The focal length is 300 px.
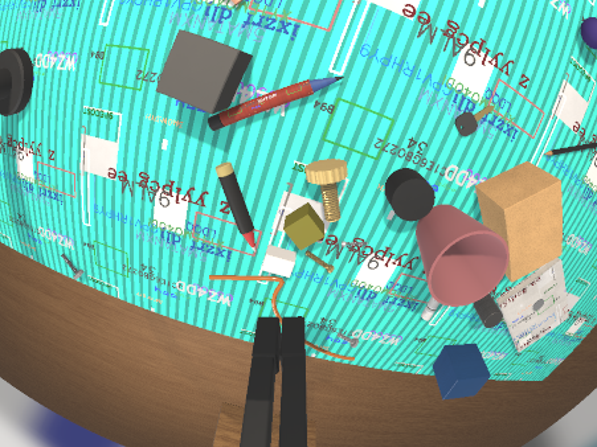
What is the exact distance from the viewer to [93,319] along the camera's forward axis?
154.7 centimetres

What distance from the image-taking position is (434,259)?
0.782 ft

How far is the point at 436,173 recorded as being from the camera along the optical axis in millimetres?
287

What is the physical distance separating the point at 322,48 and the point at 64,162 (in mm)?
328

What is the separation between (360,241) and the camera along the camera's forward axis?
32.8 centimetres

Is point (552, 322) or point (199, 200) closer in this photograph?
point (199, 200)

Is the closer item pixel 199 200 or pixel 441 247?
pixel 441 247

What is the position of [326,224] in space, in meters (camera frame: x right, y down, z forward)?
(0.030, 0.001, 0.320)

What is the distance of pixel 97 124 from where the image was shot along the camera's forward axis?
0.273 meters

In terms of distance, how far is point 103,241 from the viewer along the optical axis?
34.4 centimetres

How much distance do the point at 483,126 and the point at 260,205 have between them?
9.88 inches

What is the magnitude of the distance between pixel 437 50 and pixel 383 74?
61 millimetres

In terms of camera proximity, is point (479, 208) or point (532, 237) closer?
point (532, 237)

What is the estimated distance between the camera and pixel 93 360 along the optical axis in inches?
70.55

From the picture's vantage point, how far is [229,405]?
1.866 metres

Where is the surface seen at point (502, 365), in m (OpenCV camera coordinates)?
(0.398, 0.275, 0.446)

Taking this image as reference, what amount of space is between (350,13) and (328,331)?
380 mm
